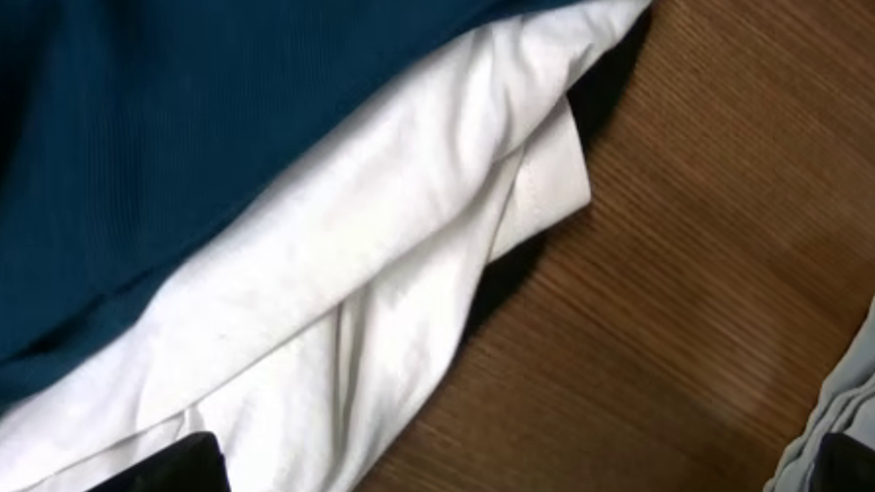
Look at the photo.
The gripper's remaining advance to be level with the white garment at 285,347 is 0.066 m.
I need to move sideways to line up with the white garment at 285,347, and the move is 0.062 m to the left.
